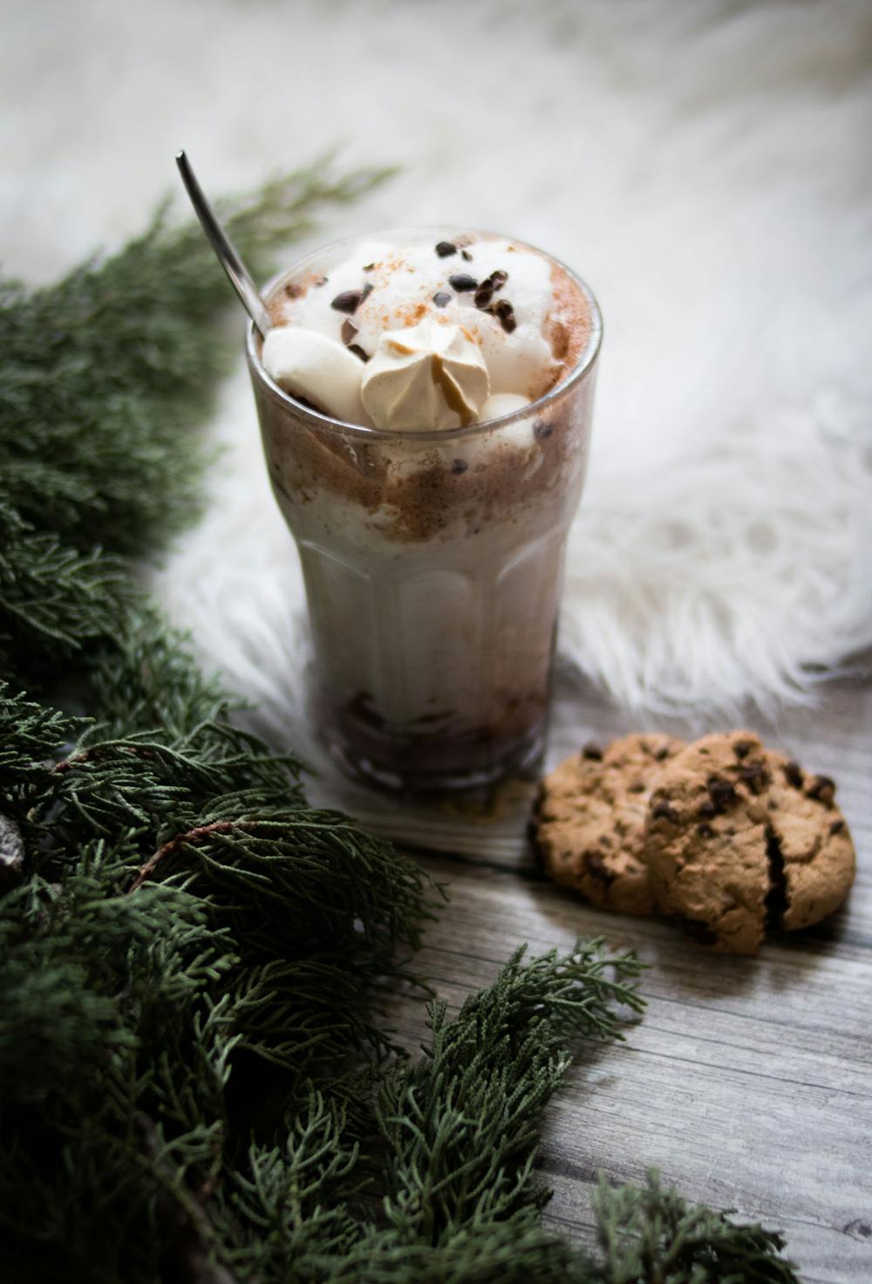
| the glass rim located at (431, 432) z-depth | 43 cm. |
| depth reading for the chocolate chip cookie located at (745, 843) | 47 cm. |
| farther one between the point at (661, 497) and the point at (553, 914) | The point at (661, 497). |
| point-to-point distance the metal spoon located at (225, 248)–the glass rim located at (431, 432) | 8 cm. |
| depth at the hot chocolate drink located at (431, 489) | 44 cm. |
